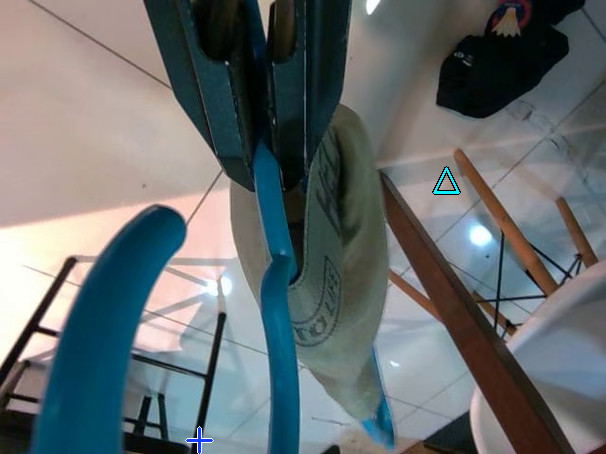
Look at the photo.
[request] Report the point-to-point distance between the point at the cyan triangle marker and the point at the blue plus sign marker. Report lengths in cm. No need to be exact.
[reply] About 82 centimeters.
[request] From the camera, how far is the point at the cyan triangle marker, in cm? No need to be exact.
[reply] Maybe 90 centimeters.
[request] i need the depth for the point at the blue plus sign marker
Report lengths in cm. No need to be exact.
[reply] Depth: 85 centimeters.
